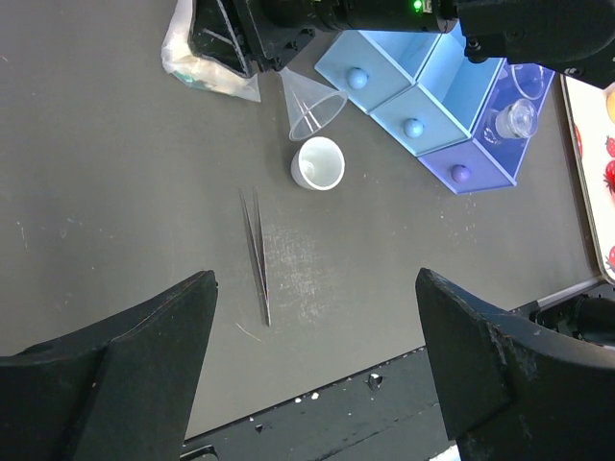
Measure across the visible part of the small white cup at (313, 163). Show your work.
Real span ~ 4.7 cm
Endpoints: (291, 163), (344, 163)
Span in pixels = 344 - 291 = 53 px
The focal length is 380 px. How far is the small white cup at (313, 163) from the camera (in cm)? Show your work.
Depth = focal length * real span / span in pixels = 380 * 4.7 / 53 = 33.7 cm
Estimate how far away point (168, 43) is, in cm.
29.6
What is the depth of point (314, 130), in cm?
36.1
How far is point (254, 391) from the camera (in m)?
0.324
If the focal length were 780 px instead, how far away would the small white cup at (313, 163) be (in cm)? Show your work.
Depth = focal length * real span / span in pixels = 780 * 4.7 / 53 = 69.2 cm
